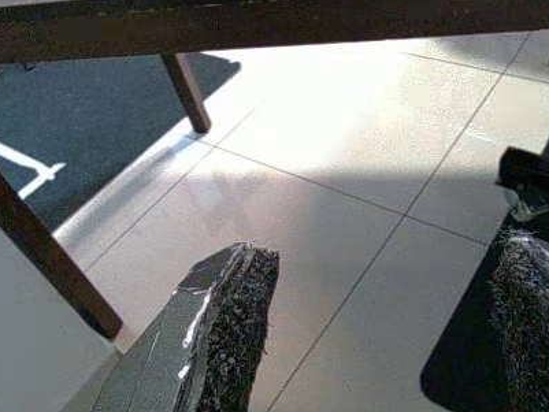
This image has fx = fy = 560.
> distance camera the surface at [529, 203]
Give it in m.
Depth: 0.969 metres.
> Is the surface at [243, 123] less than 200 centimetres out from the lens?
Yes
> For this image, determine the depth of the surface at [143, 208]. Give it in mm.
The surface at [143, 208] sits about 1284 millimetres away.
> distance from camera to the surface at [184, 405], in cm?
Depth: 7.1 centimetres.
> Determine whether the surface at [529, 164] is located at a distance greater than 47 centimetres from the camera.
Yes
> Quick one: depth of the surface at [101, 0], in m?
0.519 metres.
